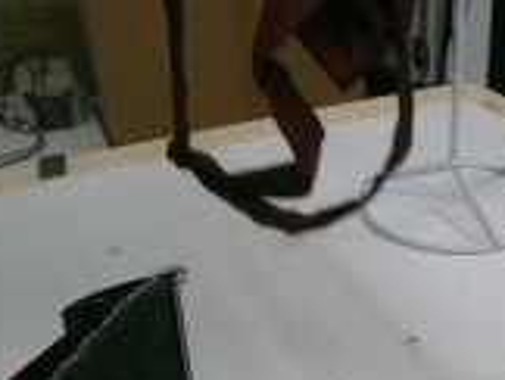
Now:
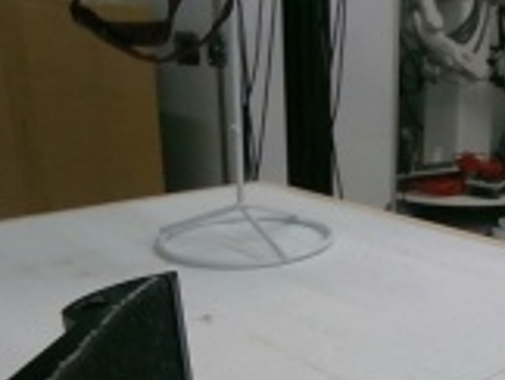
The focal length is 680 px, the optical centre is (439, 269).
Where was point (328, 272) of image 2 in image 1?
out of view
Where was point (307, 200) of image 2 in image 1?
out of view
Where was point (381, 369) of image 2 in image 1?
out of view
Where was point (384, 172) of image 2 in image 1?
out of view
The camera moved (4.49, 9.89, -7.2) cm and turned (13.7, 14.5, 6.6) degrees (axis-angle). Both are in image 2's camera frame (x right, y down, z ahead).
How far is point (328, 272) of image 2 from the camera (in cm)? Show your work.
Match in image 1: out of view, so can't triangulate
Depth by eye ≈ 48.2 cm
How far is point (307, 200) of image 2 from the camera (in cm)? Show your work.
Match in image 1: out of view, so can't triangulate
Depth by eye ≈ 68.3 cm
